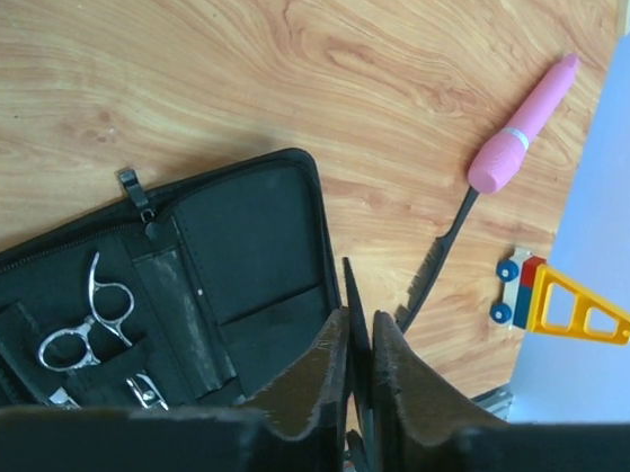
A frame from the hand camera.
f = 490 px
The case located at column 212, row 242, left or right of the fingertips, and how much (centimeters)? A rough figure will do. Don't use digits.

Left nine centimetres

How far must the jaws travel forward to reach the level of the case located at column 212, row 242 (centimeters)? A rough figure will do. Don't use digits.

Eleven centimetres

